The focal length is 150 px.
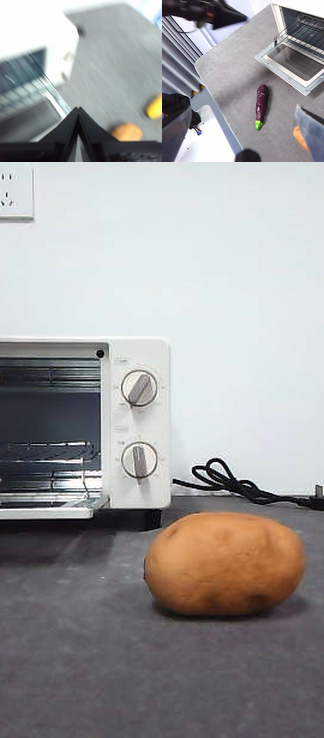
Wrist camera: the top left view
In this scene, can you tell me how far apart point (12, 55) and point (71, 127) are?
0.820 ft

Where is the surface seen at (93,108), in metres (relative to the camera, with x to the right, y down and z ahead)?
(0.039, 0.090, 0.497)

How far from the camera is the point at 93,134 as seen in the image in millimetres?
85

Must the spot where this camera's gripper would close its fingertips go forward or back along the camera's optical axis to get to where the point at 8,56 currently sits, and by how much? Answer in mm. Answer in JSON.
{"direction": "forward", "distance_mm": 167}

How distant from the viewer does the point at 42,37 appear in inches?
13.39

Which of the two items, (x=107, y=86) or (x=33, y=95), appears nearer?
(x=33, y=95)

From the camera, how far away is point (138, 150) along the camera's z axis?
53mm

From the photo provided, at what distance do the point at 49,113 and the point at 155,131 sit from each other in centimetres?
33.8

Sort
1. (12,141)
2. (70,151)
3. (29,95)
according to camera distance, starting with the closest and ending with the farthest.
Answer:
(70,151), (12,141), (29,95)

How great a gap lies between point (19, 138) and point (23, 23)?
0.952 feet

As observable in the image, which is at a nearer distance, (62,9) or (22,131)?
(22,131)

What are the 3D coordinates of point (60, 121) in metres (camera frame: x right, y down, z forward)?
(-0.061, 0.119, 0.449)

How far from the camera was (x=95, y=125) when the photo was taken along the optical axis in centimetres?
9.5

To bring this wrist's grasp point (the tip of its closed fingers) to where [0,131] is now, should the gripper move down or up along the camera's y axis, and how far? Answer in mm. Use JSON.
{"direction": "down", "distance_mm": 102}

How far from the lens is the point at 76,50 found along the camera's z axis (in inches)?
25.59

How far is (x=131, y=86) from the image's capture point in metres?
0.592

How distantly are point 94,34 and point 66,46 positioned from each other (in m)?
0.410

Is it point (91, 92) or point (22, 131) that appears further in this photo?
point (91, 92)

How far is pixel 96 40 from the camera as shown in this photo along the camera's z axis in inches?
28.23

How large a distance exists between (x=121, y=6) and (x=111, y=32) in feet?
1.031

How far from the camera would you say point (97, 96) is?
0.532m

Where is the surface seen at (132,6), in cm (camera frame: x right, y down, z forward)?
(34.7, -50.6, 105.4)

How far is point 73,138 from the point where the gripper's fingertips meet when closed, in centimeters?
2.7

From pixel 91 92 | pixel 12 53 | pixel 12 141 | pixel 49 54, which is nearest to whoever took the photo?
pixel 12 53

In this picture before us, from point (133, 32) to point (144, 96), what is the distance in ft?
1.331

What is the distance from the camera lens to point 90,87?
1.793 feet

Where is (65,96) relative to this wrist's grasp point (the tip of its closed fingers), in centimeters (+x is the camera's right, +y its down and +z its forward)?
(-5.0, 2.1, 38.0)
